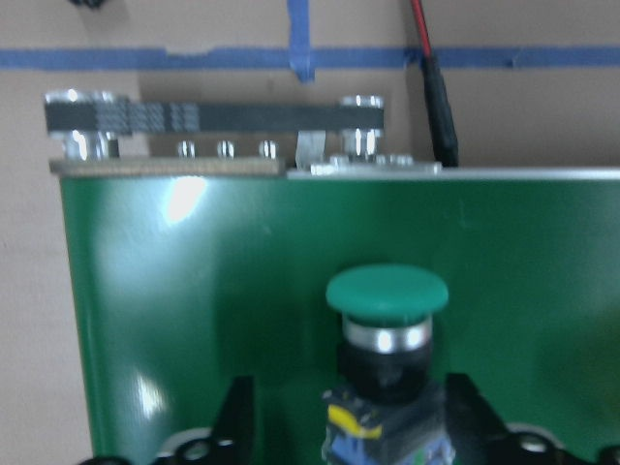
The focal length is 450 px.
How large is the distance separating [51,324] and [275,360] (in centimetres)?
14.4

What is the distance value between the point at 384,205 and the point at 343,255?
0.074ft

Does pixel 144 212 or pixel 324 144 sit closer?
pixel 144 212

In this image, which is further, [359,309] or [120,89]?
[120,89]

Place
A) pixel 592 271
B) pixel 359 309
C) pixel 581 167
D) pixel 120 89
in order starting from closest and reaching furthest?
pixel 359 309 < pixel 592 271 < pixel 120 89 < pixel 581 167

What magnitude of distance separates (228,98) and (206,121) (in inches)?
2.45

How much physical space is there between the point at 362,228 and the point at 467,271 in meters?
0.042

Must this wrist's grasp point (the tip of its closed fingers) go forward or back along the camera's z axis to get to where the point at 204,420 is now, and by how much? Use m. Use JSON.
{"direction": "back", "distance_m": 0.026}

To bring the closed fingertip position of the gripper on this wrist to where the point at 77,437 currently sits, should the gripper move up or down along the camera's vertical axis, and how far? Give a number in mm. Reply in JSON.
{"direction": "down", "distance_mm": 58}

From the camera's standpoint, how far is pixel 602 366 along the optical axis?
0.175 meters

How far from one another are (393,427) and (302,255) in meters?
0.064

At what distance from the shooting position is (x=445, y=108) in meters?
0.218

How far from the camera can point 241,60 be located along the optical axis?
0.699 ft

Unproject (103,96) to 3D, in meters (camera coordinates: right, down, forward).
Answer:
(-0.070, -0.046, 0.150)

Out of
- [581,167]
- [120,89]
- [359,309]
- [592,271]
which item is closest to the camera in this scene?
[359,309]

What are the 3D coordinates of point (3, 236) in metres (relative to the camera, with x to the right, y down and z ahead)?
(-0.156, 0.001, 0.226)

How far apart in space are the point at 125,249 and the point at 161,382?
5.1 centimetres

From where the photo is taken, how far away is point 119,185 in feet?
0.493

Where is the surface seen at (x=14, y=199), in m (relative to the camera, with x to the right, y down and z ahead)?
(-0.148, -0.017, 0.222)

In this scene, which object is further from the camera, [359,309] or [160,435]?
[160,435]

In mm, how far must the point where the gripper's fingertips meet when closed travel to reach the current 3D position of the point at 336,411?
10

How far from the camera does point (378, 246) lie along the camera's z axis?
0.159 meters

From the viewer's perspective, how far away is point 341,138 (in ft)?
0.586

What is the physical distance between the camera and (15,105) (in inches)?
8.36

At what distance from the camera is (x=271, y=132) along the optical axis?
16.7cm

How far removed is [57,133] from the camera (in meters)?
0.151

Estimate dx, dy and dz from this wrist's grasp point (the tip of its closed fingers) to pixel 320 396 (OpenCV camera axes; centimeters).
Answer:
(-1.0, 0.4, 1.0)
